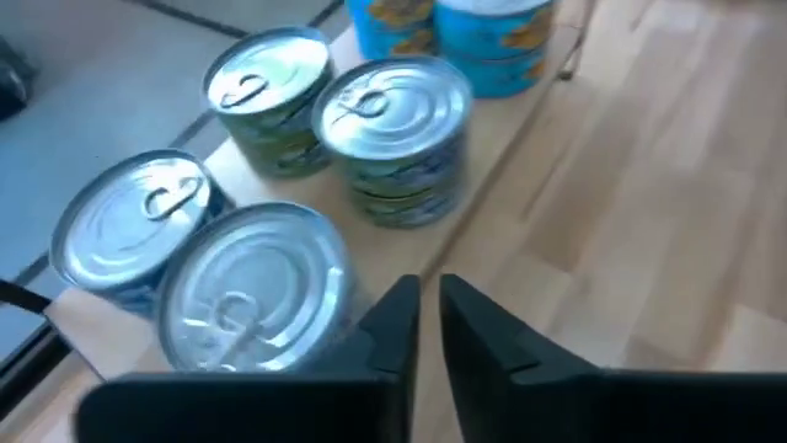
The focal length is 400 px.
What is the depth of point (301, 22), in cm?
215.9
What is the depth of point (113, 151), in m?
1.790
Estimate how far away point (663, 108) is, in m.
0.323
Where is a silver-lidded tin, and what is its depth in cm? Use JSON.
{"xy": [391, 110], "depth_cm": 21.3}
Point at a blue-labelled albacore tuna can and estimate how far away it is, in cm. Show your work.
Pixel: (135, 214)
Endpoints: (87, 290), (187, 154)
Apparent size = √((187 - 87)² + (290 - 154)²) = 169 px
Real size ≈ 8.2 cm
Distance = focal length × real size / apparent size = 400 × 8.2 / 169 = 19.4 cm
